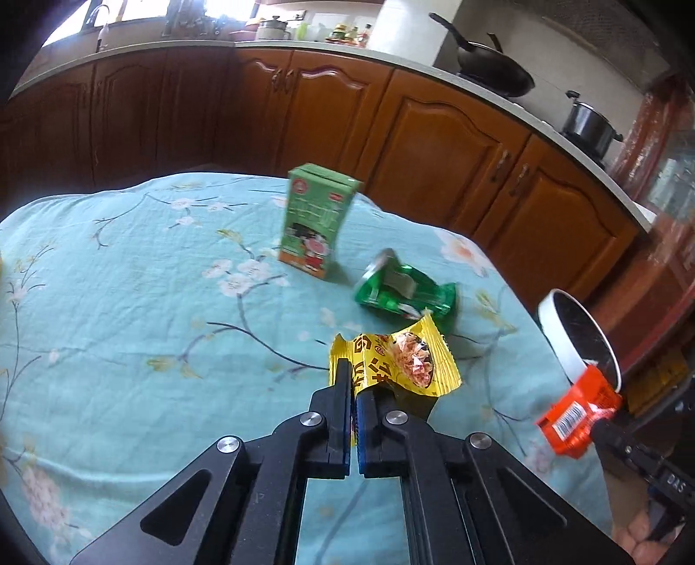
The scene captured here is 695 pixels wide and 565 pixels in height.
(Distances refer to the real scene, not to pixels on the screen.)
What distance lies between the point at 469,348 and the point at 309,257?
0.579ft

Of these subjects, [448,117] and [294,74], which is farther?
[294,74]

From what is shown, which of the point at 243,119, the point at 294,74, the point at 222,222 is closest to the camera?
the point at 222,222

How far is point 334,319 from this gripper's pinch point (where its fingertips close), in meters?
0.09

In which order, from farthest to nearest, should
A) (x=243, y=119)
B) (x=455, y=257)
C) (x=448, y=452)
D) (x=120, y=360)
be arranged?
1. (x=243, y=119)
2. (x=455, y=257)
3. (x=120, y=360)
4. (x=448, y=452)

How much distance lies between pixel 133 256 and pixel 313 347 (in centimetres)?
19.2

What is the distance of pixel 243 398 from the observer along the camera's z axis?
15.4cm

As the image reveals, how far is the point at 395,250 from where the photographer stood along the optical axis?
32.6cm

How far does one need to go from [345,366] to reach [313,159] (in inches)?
41.00

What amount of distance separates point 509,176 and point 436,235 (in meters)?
0.48

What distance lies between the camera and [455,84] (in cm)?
55.7

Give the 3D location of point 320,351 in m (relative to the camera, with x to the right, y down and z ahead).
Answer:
(-0.021, 0.040, 0.197)

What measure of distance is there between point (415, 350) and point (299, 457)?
83 millimetres

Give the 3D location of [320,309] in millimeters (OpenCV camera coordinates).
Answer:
(-23, 10, 224)

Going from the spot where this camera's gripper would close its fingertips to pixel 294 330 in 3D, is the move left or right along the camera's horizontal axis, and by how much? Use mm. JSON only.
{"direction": "left", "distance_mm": 41}

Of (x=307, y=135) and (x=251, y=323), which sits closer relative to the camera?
(x=251, y=323)

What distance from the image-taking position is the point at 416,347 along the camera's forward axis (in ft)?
0.43

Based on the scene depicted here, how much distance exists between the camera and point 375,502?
0.13 m

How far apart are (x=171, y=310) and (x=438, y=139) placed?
0.82 m

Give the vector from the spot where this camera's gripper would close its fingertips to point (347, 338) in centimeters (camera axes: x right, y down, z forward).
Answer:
(-0.1, -0.3, 8.1)

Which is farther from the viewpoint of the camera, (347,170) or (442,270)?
(347,170)

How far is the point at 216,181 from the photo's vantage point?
33.1 centimetres

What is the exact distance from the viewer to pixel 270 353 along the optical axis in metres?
0.18

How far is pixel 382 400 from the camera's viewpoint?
0.312ft

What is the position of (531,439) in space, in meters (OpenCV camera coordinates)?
(0.174, 0.135, 0.189)

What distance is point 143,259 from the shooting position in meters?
0.20

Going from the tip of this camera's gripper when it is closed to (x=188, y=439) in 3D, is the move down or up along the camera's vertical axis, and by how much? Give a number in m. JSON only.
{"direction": "down", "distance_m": 0.049}
